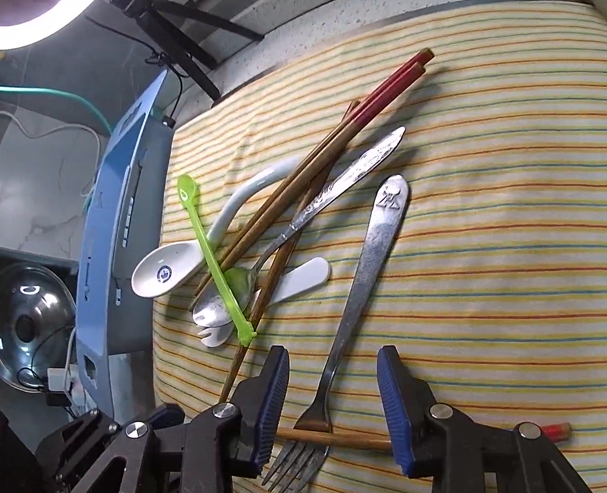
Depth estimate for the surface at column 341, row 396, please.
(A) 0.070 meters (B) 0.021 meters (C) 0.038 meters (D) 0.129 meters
D
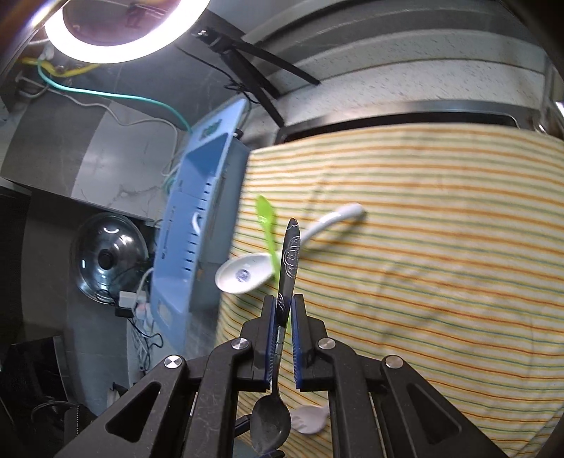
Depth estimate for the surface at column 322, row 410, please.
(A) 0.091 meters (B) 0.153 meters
B
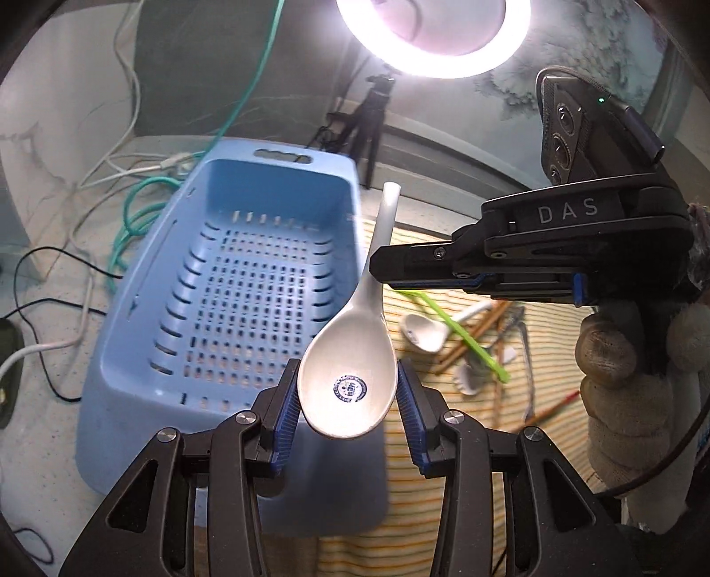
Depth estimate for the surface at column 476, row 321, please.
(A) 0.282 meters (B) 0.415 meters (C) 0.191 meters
A
